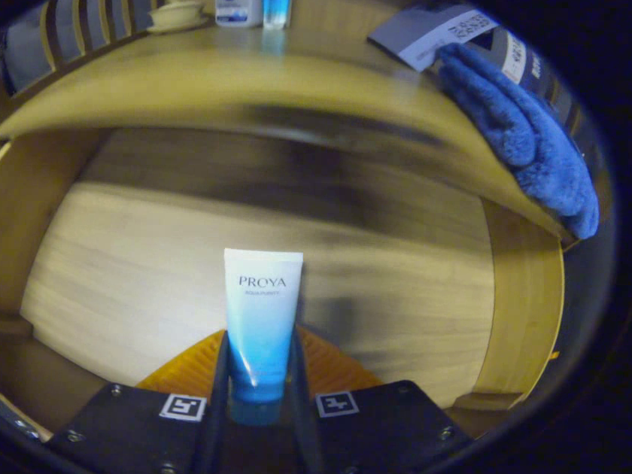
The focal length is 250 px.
1. Find the depth of the white-to-blue squeeze tube at (261, 314). Tell me briefly.
The white-to-blue squeeze tube at (261, 314) sits about 12.0 centimetres away.
2. In this picture, how far from the camera is the surface at (331, 314)? Tell me briefly.
17.3 centimetres.
3. Report the depth value at the pulled-open wooden drawer at (135, 261). Tell me briefly.
Close to 15.1 centimetres.
4. What's the depth to the surface at (402, 195)? Tell me briefly.
Somewhere near 23.0 centimetres.
5. Any idea how far the surface at (391, 354) is from the white-to-blue squeeze tube at (261, 314)? Tell me briefly.
Roughly 12.2 centimetres.
6. What's the camera depth reading for the surface at (393, 313)? Tell me briefly.
The camera is 18.4 centimetres from the surface at (393, 313).
7. Measure how far the surface at (402, 195) and the surface at (116, 217) are from each other. Tell me briefly.
Estimated: 26.5 centimetres.
8. Would you say the surface at (261, 329) is behind the surface at (116, 217), depth-wise, from the camera's view? Write 1 for yes and 0 for no.
0
